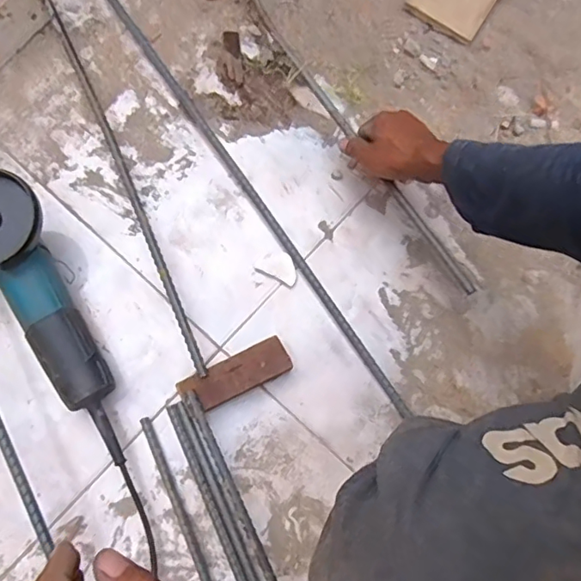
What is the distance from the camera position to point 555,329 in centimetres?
67.5

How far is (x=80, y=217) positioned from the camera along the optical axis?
672 millimetres

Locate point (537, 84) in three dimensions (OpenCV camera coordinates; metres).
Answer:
(0.327, -0.272, 0.755)

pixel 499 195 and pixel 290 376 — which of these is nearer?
pixel 499 195

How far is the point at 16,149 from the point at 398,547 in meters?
0.672

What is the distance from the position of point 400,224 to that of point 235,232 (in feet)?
0.678

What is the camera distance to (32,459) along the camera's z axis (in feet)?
1.928

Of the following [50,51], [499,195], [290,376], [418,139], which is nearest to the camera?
[499,195]

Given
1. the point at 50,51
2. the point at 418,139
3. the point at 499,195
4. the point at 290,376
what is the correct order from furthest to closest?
1. the point at 50,51
2. the point at 290,376
3. the point at 418,139
4. the point at 499,195

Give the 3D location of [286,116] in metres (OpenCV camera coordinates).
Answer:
(-0.006, -0.229, 0.728)

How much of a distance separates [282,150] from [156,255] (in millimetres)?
223

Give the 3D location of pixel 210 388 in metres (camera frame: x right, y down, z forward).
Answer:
(-0.089, 0.109, 0.587)

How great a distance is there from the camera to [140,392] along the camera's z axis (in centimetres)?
62.0

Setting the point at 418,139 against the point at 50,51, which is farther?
the point at 50,51

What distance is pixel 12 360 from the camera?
2.022 feet

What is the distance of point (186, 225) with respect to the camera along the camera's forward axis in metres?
0.682

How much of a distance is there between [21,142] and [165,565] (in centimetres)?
55.2

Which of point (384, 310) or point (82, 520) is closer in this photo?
point (82, 520)

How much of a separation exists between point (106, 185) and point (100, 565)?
0.521 meters

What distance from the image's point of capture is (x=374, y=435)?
62.6 cm

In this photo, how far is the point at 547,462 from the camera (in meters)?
0.299

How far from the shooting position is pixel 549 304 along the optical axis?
68.2 cm

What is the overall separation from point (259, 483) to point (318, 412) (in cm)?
10.5
